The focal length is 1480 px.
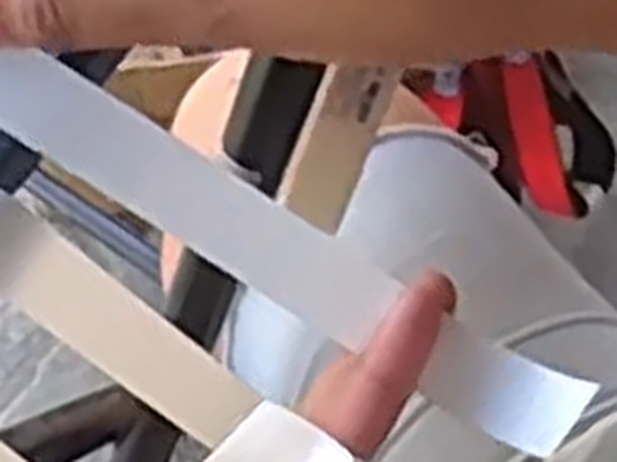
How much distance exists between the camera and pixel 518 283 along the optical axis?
59.7 centimetres

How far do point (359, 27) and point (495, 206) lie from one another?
1.110 ft

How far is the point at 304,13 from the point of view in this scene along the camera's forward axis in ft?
0.924

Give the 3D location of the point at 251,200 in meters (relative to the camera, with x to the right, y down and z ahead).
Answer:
(-0.012, -0.006, 0.315)

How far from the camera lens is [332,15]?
283 millimetres

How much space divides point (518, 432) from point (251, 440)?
58 millimetres

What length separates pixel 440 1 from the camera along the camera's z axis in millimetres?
286

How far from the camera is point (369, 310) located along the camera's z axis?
31.6cm

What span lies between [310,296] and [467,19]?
0.068 m

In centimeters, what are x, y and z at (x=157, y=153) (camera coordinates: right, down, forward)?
(-3.2, -1.6, 31.2)

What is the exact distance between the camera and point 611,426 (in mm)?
529

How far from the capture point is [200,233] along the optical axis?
31.3cm

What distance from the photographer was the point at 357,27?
28.5 cm

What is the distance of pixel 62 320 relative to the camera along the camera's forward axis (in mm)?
326

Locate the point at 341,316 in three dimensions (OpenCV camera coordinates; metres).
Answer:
(0.007, 0.018, 0.316)
